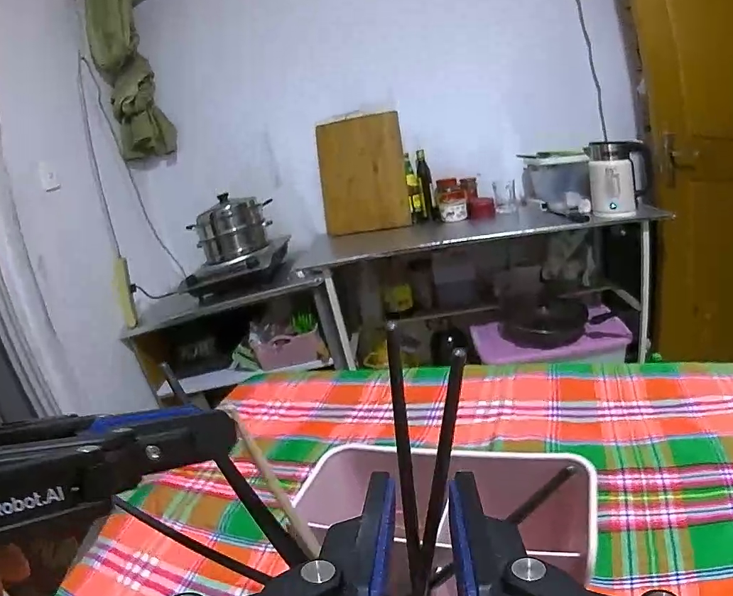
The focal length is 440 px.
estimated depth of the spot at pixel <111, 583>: 0.32 m
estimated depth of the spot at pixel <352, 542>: 0.08 m
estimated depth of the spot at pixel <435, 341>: 1.72 m
